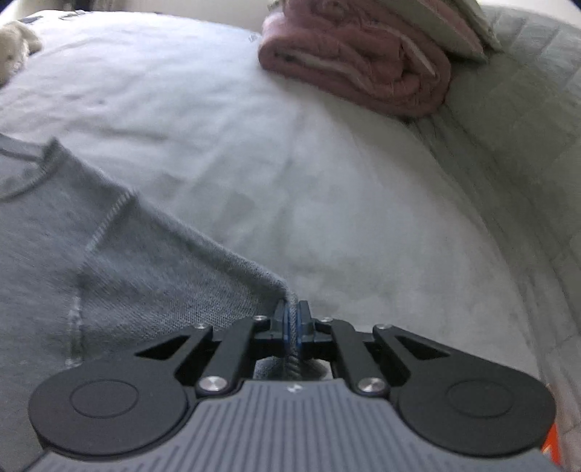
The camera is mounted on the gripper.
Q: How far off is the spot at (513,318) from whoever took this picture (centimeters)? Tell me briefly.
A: Depth: 26.4 cm.
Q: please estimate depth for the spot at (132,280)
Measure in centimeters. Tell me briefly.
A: 12.7 cm, roughly.
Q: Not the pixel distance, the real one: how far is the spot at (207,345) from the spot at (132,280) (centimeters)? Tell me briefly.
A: 7.5 cm or so.
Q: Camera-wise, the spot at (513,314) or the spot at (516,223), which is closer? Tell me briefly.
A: The spot at (513,314) is the nearer one.
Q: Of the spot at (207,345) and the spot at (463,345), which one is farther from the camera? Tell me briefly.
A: The spot at (463,345) is the more distant one.
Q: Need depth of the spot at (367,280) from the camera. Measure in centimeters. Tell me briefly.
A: Roughly 21.9 cm from the viewpoint.
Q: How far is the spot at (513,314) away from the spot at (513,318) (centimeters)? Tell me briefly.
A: Best guess: 1.0 cm.
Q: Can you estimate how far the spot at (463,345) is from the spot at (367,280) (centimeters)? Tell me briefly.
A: Close to 12.4 cm.
